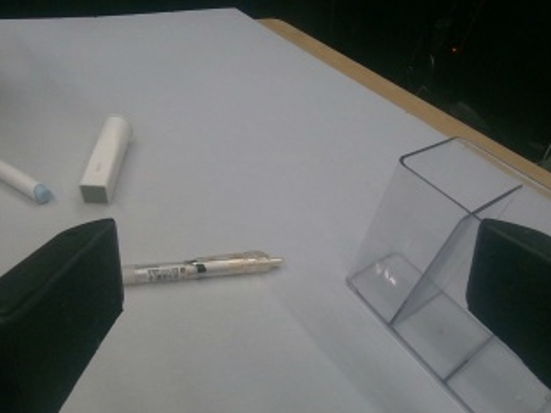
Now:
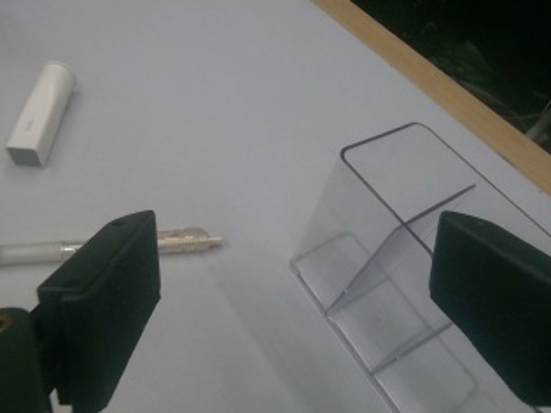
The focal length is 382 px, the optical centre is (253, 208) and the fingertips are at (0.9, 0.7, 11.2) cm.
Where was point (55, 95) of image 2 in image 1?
[117, 141]
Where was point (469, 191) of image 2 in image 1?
[519, 189]
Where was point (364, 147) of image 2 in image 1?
[419, 155]
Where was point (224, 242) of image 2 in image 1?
[283, 264]
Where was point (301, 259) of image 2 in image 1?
[357, 277]
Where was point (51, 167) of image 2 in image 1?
[116, 204]
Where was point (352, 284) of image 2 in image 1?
[409, 298]
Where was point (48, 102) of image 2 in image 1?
[112, 147]
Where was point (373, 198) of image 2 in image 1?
[438, 193]
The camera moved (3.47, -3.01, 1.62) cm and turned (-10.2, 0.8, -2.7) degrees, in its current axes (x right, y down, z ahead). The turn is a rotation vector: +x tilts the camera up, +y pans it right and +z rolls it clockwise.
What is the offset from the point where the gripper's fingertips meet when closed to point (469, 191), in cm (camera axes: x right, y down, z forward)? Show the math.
Match in image 1: (519, 189)
Lens distortion: small
Corrected for the turn = (519, 189) rotated by (10.2, -0.8, 2.7) degrees = (519, 133)
Disparity in y = 133 - 191 = -58 px
Pixels from centre = 133 - 208 = -75 px
Depth = (focal length · move down - pixels from centre · move ahead) / disparity = (382 · (-3.01) - (-75) · 1.62) / (-58) = (-1149.82 - (-121.5)) / (-58) = -1028.32 / (-58) = 17.7 cm
Right of the camera = (x - centre x) · depth / focal length = (469 - 253) · 17.7 / 382 = 10.0 cm
Down from the camera = (y - centre y) · depth / focal length = (191 - 208) · 17.7 / 382 = -0.8 cm
From the fingertips = (right, down, depth) - fingertips = (10.0, -0.8, 17.7) - (0.9, 0.7, 11.2) = (9.1, -1.5, 6.5) cm
Would closing now pinch that exact spot? no
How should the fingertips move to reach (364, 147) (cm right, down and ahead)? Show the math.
Match in image 1: (419, 155)
Lens distortion: small
Corrected for the turn = (419, 155) rotated by (10.2, -0.8, 2.7) degrees = (423, 92)
Disparity in x = 423 - 364 = 59 px
Pixels from centre = 423 - 253 = 170 px
Depth = (focal length · move right - pixels from centre · move ahead) / disparity = (382 · 3.47 - 170 · 1.62) / 59 = (1325.54 - 275.4) / 59 = 1050.14 / 59 = 17.8 cm
Right of the camera = (x - centre x) · depth / focal length = (364 - 253) · 17.8 / 382 = 5.2 cm
Down from the camera = (y - centre y) · depth / focal length = (147 - 208) · 17.8 / 382 = -2.8 cm
From the fingertips = (right, down, depth) - fingertips = (5.2, -2.8, 17.8) - (0.9, 0.7, 11.2) = (4.3, -3.5, 6.6) cm
Would closing now pinch that exact spot? no
